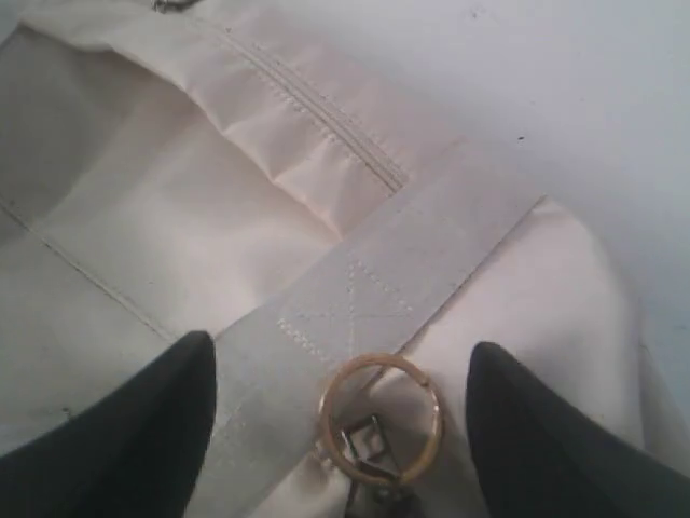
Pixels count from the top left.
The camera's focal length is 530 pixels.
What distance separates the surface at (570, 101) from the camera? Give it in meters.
0.271 meters
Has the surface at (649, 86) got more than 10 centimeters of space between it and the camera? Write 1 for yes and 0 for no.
1
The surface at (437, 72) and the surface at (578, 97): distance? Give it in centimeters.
7.2 centimeters
